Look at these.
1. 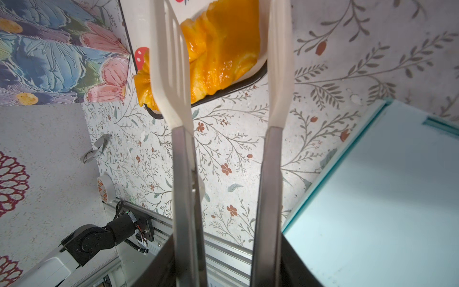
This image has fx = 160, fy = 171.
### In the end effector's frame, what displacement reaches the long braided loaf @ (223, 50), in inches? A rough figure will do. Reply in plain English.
0 inches left, 4 inches up and 4 inches forward.

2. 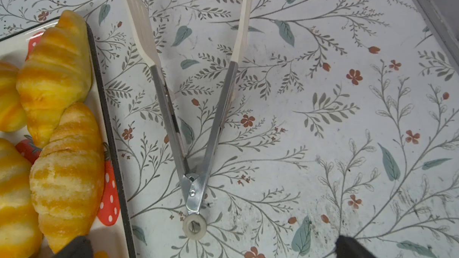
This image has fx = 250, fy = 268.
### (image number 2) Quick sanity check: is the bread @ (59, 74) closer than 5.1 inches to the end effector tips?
No.

